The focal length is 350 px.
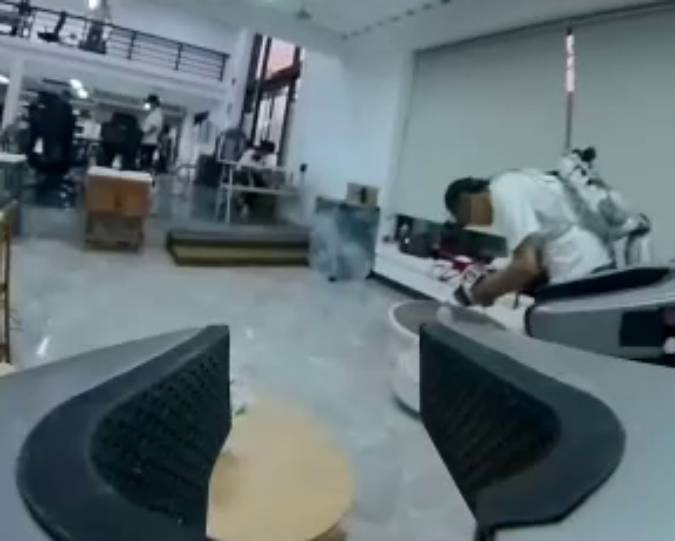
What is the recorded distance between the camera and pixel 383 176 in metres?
3.649

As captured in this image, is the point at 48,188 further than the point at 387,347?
Yes

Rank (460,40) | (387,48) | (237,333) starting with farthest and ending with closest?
(387,48) → (460,40) → (237,333)

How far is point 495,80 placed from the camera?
105.17 inches

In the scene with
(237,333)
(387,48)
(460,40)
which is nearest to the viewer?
(237,333)

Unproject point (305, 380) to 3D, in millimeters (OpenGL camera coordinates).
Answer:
(-163, -592, -1959)

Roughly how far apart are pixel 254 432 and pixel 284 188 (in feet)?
13.798

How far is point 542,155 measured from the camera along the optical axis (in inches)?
98.81

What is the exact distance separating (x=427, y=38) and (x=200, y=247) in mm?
3107

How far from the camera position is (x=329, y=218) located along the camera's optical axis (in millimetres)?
3548

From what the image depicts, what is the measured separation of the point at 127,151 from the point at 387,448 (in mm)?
3871

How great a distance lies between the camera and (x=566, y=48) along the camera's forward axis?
2.142 metres

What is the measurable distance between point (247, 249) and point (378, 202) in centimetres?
148.1

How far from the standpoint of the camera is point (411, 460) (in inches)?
58.97

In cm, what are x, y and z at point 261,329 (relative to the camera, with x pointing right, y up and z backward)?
(-49.6, -39.9, -240.4)

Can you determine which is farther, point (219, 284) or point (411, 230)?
point (411, 230)

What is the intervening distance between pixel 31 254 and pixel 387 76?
389.9 cm

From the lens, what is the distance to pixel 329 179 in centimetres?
433.5

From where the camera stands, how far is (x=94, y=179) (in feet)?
9.135

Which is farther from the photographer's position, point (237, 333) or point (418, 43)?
point (418, 43)

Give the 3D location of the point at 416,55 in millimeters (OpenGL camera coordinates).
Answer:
(889, 2248, -3268)

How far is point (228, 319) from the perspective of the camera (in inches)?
95.44

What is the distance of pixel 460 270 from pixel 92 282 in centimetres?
297.3
